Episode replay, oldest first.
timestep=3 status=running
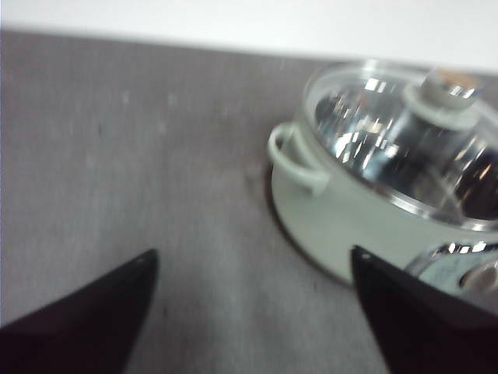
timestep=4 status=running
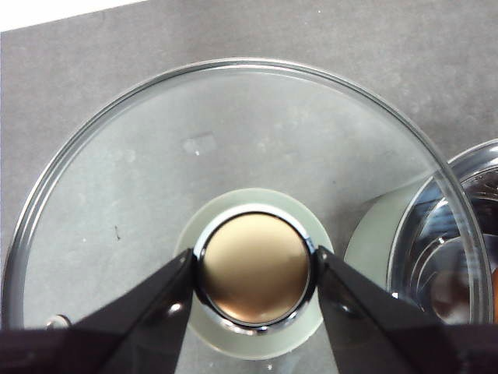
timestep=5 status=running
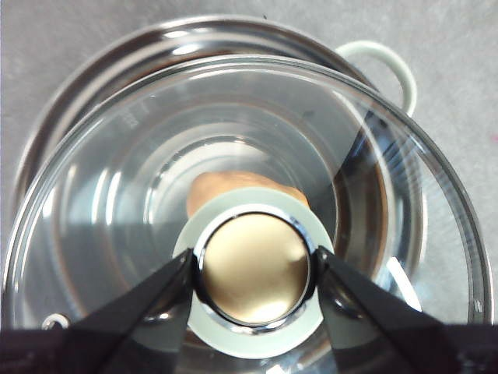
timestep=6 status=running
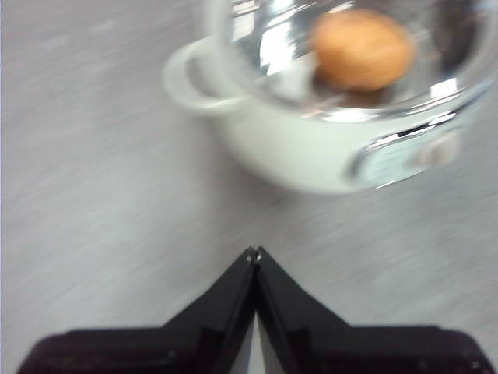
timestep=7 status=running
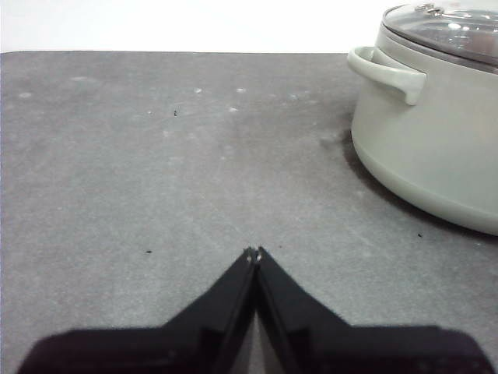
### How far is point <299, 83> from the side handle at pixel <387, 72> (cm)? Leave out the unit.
33

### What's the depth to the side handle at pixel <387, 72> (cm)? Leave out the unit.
25

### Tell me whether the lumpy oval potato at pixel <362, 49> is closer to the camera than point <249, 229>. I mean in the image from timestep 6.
yes

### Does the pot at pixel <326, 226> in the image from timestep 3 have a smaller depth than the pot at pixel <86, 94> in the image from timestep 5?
no

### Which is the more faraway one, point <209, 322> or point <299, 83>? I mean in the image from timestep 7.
point <299, 83>

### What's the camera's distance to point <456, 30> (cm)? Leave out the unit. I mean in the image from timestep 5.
38

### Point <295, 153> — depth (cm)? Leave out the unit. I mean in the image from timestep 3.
32

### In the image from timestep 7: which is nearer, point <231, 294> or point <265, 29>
point <231, 294>

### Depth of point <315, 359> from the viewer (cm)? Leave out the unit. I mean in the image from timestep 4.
34

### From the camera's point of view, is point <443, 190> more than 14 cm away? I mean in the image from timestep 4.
yes

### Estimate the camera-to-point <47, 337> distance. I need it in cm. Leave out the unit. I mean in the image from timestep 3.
7

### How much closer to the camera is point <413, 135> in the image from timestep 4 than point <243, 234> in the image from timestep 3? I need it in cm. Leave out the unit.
21

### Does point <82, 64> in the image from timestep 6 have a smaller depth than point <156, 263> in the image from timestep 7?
no

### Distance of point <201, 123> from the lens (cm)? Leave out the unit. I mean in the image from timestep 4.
41

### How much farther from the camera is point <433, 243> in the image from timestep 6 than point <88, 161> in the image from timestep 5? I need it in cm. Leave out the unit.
15

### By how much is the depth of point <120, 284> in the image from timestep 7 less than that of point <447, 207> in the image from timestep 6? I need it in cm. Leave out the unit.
10

